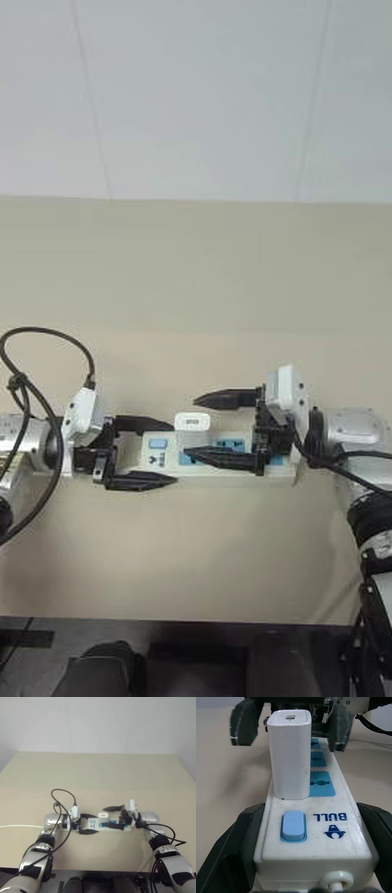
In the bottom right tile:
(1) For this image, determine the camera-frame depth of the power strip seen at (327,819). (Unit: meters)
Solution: 0.084 m
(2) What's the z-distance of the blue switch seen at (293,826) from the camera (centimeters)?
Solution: 7.7 cm
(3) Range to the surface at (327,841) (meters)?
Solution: 0.074 m
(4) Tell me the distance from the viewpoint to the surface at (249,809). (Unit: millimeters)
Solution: 85 mm
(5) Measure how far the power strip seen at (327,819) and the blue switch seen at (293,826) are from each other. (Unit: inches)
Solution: 0.8 in
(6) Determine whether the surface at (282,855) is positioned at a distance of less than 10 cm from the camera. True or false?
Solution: True
